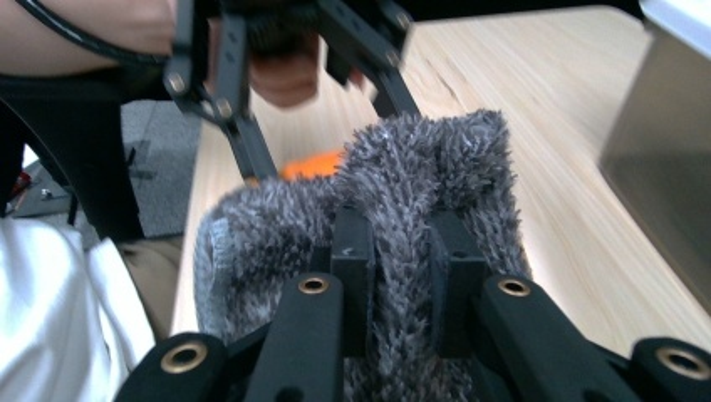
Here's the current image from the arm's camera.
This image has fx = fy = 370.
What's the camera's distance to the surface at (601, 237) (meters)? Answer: 0.26 meters
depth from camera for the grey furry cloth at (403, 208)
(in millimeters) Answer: 83 millimeters
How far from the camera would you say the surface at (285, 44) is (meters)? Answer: 0.19 meters
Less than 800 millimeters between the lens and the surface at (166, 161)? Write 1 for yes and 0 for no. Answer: 0
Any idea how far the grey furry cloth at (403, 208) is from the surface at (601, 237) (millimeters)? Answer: 243 millimeters
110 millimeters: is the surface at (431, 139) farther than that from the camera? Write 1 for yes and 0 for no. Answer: 0
